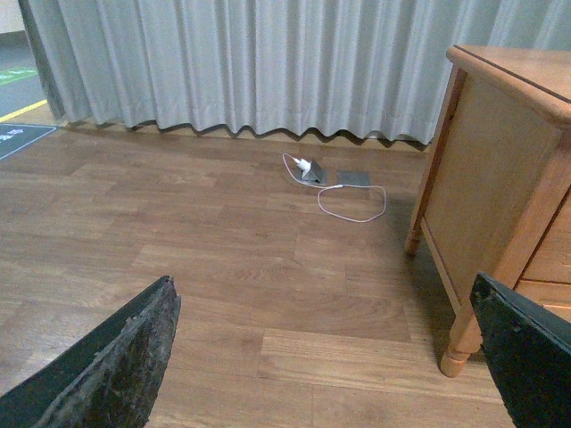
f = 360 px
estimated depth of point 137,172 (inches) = 55.6
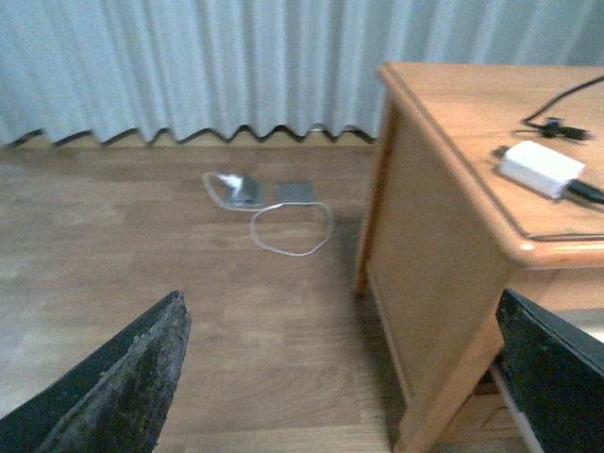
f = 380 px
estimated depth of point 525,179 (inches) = 12.5
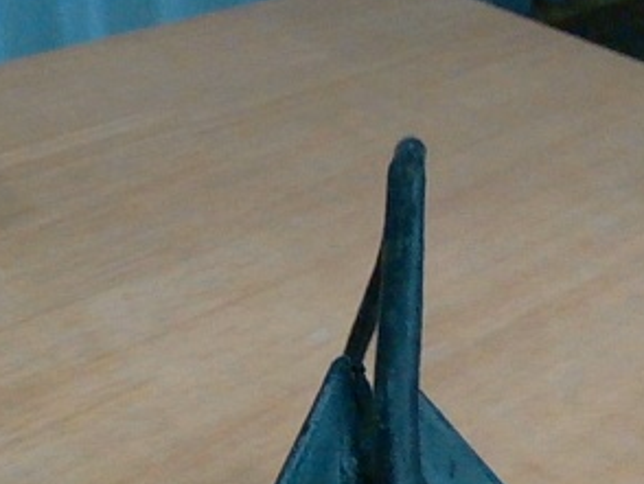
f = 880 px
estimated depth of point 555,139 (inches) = 16.4
